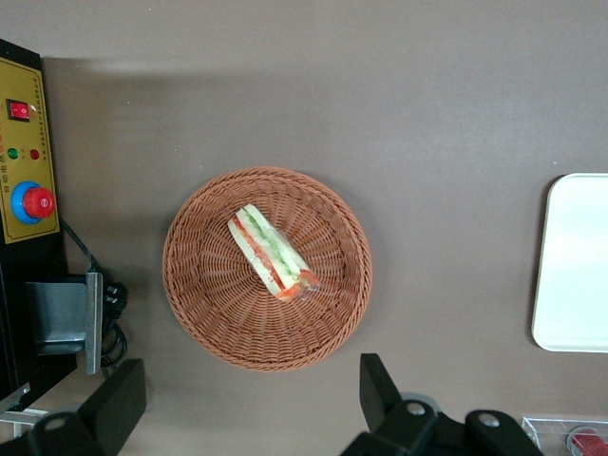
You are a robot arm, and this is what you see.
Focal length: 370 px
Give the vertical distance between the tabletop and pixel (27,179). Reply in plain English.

Relative to the tabletop, the height of pixel (27,179) is 2.6 in.

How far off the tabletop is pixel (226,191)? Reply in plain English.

Pixel (226,191) is 1.6 in above the tabletop.

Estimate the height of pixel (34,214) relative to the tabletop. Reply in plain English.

Measured up from the tabletop, pixel (34,214) is at 2.8 in.

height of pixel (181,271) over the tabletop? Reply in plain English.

Relative to the tabletop, the height of pixel (181,271) is 1.6 in.

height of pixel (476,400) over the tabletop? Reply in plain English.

Relative to the tabletop, the height of pixel (476,400) is 0.0 in.

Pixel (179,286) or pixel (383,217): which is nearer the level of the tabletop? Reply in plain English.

The one that's lower is pixel (383,217).

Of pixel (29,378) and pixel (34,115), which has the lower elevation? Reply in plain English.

The one that's lower is pixel (34,115).

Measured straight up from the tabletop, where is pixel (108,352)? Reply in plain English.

Relative to the tabletop, the height of pixel (108,352) is 0.6 in.

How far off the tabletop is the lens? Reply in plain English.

The camera is 21.4 in above the tabletop.

